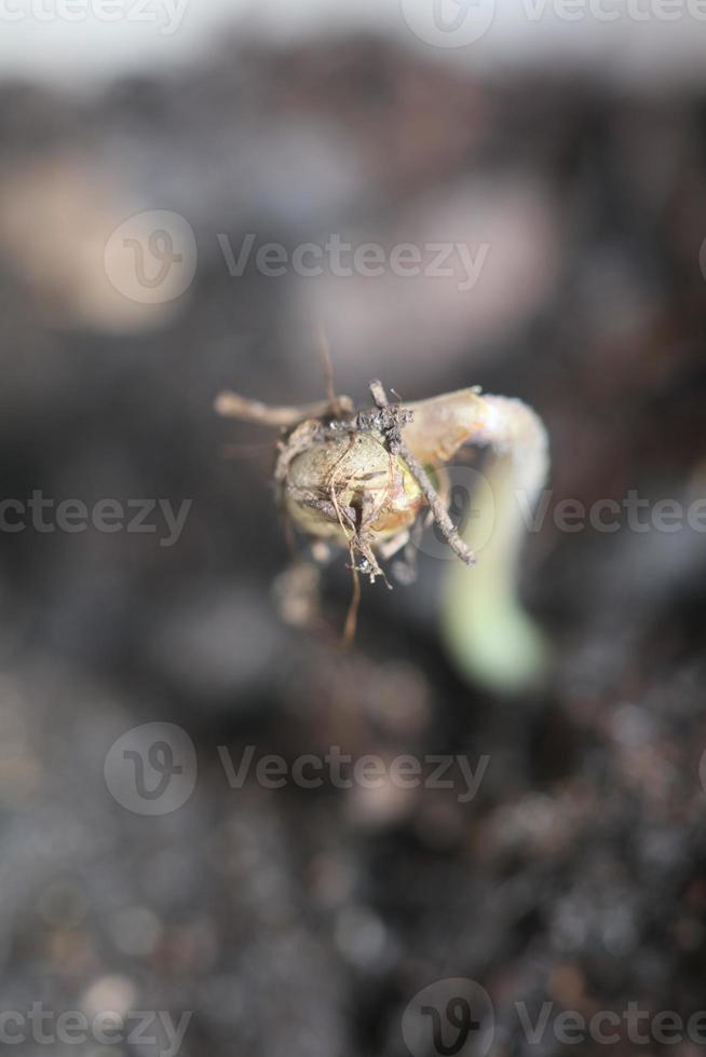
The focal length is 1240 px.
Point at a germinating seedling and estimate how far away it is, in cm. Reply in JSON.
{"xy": [401, 475], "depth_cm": 4.4}
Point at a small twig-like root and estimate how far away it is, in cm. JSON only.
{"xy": [420, 478], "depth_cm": 4.3}
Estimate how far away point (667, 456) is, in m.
0.06
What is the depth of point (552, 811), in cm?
5.6
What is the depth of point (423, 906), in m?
0.06
